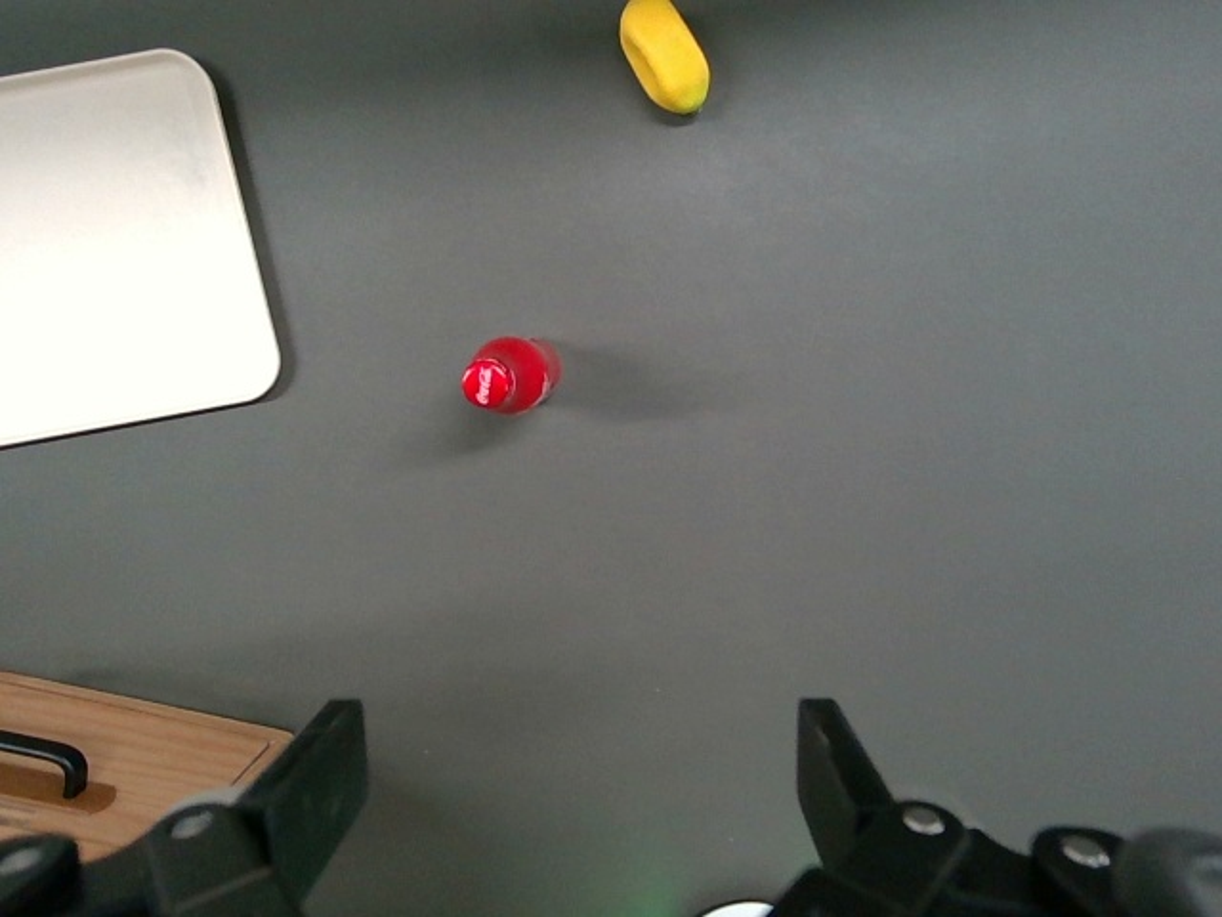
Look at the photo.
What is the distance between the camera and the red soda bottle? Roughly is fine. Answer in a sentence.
The estimated depth of the red soda bottle from the camera is 45 centimetres.
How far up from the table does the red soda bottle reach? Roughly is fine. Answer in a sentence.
The red soda bottle rises 16 centimetres from the table.
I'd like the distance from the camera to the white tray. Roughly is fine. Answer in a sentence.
The camera is separated from the white tray by 59 centimetres.
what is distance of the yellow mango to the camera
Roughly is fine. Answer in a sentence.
The yellow mango lies at roughly 51 centimetres from the camera.
